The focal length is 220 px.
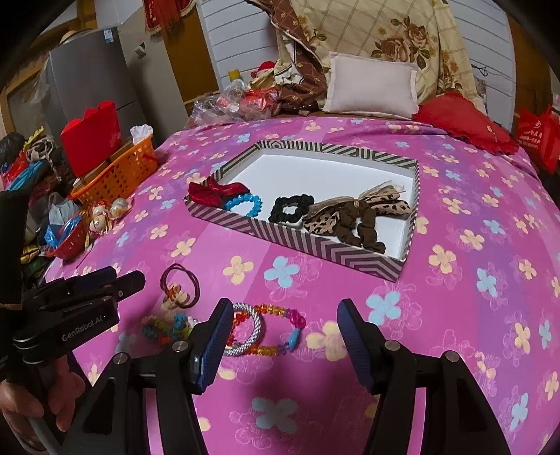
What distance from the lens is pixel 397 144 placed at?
41.5 centimetres

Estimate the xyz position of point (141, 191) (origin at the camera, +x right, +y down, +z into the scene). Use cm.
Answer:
(-39.6, -16.2, 50.1)

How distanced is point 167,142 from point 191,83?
2.500 feet

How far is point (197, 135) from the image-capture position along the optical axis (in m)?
0.726

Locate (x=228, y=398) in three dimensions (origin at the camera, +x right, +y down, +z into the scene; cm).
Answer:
(-4.7, 13.3, 15.4)

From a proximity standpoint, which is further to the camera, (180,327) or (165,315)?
(165,315)

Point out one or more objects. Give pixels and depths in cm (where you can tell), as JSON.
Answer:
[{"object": "black scrunchie", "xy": [292, 208]}, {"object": "orange bead bracelet", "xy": [280, 330]}, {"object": "blue bead bracelet", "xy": [245, 204]}, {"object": "leopard bow", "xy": [353, 213], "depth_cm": 23.9}, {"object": "charm", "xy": [172, 293], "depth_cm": 23.7}, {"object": "multicoloured flower bracelet", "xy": [164, 327]}]

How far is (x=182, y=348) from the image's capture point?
0.073 meters

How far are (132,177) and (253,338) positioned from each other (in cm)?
61.4

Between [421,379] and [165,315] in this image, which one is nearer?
[421,379]

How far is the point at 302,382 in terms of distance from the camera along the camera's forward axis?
156 millimetres

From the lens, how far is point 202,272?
0.258 m

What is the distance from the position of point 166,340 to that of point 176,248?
150 mm

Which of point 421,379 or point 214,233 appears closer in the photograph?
point 421,379

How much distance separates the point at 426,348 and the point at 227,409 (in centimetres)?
18.6

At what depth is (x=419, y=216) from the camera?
0.255 meters

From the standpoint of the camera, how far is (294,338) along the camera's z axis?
0.581 feet

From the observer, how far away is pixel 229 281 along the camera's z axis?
242 millimetres
